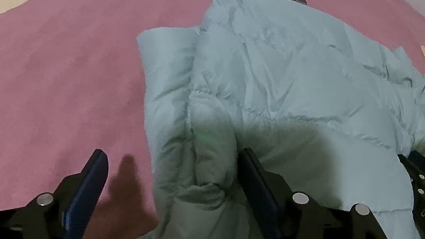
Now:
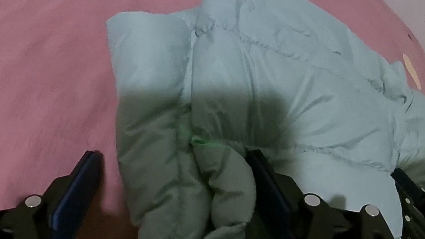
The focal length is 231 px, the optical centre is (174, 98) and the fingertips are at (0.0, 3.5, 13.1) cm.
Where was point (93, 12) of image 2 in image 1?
[125, 31]
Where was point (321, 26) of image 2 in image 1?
[317, 25]
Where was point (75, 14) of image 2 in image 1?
[110, 34]
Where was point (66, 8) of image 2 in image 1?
[103, 30]
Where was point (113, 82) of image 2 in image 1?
[144, 81]
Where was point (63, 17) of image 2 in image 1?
[102, 37]
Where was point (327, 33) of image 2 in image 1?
[323, 31]
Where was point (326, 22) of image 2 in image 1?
[322, 21]
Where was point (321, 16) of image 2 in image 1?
[317, 17]
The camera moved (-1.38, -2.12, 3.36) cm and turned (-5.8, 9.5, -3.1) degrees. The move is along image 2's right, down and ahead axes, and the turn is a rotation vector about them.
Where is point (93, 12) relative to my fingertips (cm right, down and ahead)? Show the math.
In image 1: (125, 31)
Lens distortion: too large to triangulate
Estimated depth ≈ 16.2 cm
Right of the camera ≈ -6.3 cm
Down from the camera ≈ -6.7 cm
Offset = (right, down, depth) − fingertips = (-6.3, -6.7, 16.2) − (0.0, 3.5, 13.1) = (-6.3, -10.2, 3.1) cm
Between the fingers? no
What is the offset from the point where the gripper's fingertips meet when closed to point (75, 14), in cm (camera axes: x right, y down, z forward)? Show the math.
In image 1: (110, 34)
Lens distortion: too large to triangulate
Estimated depth ≈ 15.6 cm
Right of the camera ≈ -7.6 cm
Down from the camera ≈ -6.4 cm
Offset = (right, down, depth) − fingertips = (-7.6, -6.4, 15.6) − (0.0, 3.5, 13.1) = (-7.6, -9.9, 2.5) cm
Between the fingers? no
